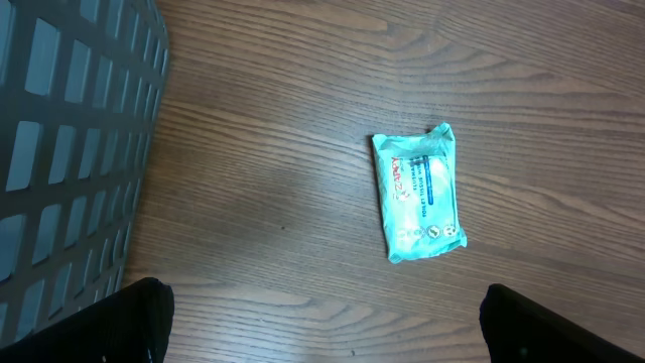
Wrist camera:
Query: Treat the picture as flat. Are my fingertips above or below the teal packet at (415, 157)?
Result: below
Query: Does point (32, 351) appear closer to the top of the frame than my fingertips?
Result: no
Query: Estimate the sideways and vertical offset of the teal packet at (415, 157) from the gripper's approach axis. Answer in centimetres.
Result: right 8.7, down 4.3
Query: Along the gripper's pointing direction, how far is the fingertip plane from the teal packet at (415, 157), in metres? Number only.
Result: 0.219
